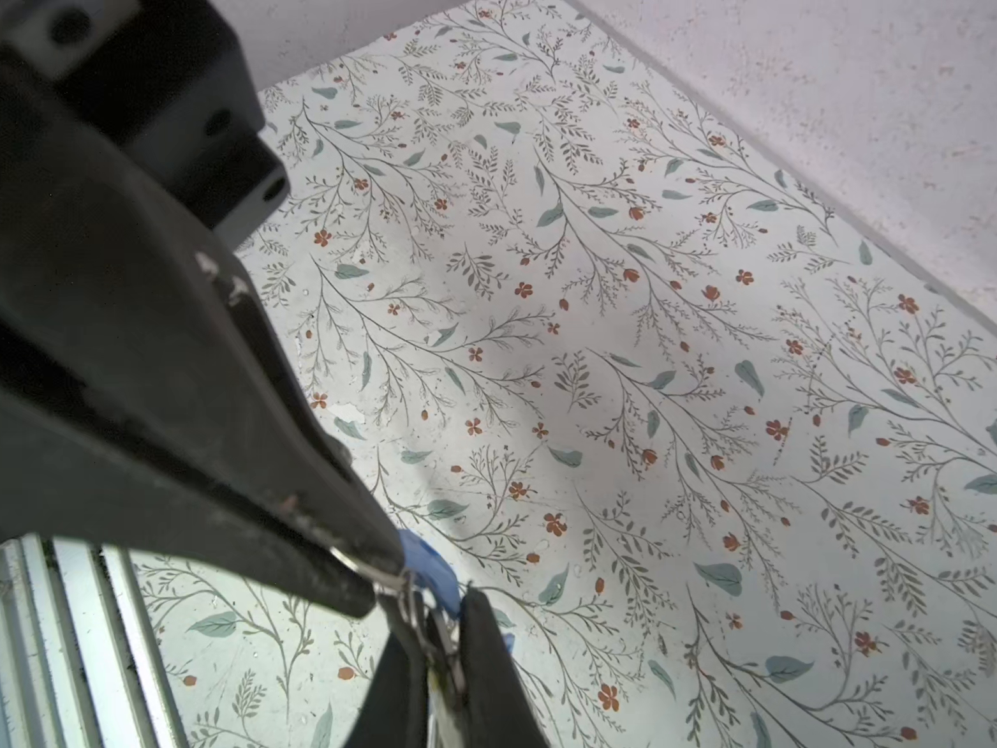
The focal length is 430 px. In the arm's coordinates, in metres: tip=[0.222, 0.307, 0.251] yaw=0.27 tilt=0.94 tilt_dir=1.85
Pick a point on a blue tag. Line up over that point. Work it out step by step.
Blue tag: at (435, 566)
Spot straight below the gripper: (442, 615)
Error right in the image ≈ -0.002 m
Error up in the image ≈ 0.009 m
Image right, in the arm's axes = (cos(yaw), sin(yaw)) = (cos(0.27), sin(0.27)) = (0.964, 0.267)
Image up, in the arm's axes = (-sin(yaw), cos(yaw)) = (-0.267, 0.964)
Move = error right × image right + error up × image up = -0.002 × (0.964, 0.267) + 0.009 × (-0.267, 0.964) = (-0.004, 0.008) m
Target = tip + move = (0.222, 0.307) + (-0.004, 0.008) = (0.218, 0.315) m
Length of the move = √((-0.004)² + 0.008²) = 0.009 m
Lined up before moving (within 0.02 m)? 0.009 < 0.02, so yes
